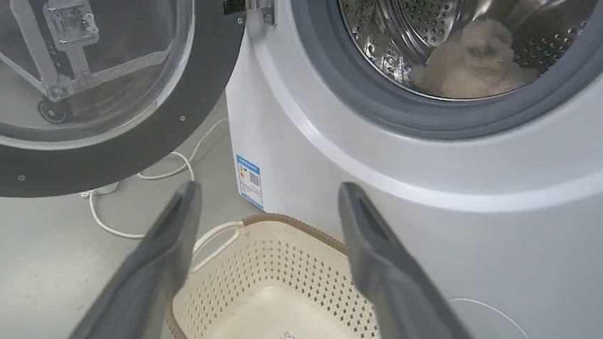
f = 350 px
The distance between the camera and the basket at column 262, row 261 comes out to 57.6 cm.
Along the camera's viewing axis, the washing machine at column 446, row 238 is 43.5 cm out.
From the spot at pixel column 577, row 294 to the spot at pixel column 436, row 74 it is 37.0 cm.
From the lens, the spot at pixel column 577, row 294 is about 36.1 cm away.
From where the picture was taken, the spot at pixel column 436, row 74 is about 59.7 cm away.
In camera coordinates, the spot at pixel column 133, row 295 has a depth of 6.8 cm.
